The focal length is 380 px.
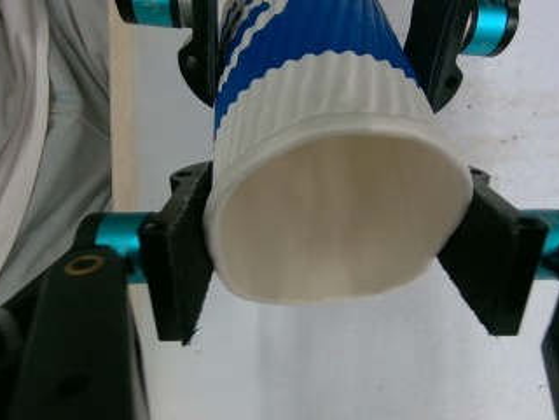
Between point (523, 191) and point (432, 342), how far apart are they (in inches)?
3.75

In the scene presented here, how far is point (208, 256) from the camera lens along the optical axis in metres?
0.088

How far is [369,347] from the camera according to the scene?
0.191 meters

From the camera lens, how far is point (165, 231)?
0.070 meters

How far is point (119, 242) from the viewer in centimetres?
7.5

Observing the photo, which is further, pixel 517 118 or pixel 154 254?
pixel 517 118

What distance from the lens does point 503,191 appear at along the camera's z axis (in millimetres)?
200

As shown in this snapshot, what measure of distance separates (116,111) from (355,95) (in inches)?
6.67

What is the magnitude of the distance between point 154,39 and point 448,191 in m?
0.182

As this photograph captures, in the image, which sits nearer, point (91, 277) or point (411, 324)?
point (91, 277)

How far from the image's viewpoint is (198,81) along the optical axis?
3.77 inches

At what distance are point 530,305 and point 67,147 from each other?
0.311m

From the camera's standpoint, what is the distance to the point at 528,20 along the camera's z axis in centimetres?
21.0

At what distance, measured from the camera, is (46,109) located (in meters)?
0.270

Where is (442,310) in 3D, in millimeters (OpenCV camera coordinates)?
(85, 52, 193)

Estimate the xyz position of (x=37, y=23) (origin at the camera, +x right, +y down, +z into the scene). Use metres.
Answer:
(-0.171, -0.132, 0.274)

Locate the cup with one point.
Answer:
(336,230)
